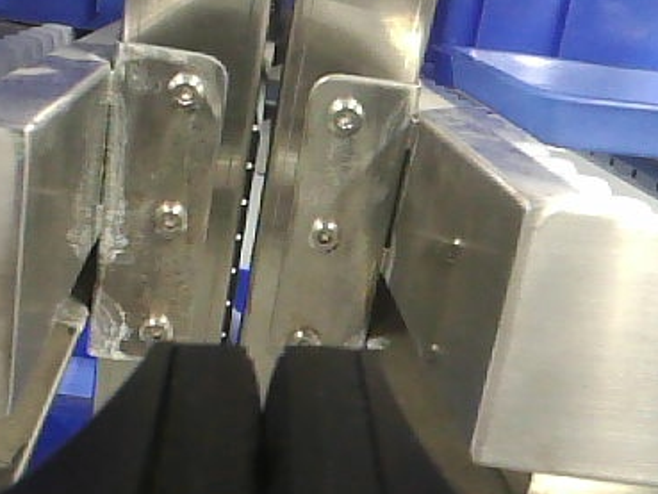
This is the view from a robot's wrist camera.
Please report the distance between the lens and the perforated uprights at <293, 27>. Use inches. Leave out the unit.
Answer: 12.3
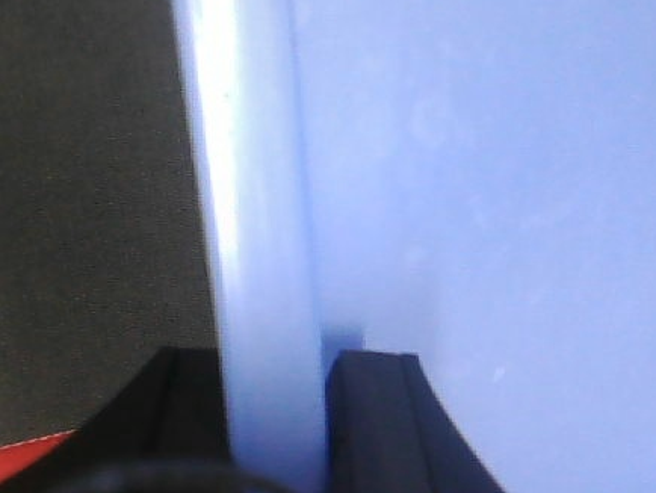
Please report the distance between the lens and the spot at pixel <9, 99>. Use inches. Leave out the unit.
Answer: 11.5
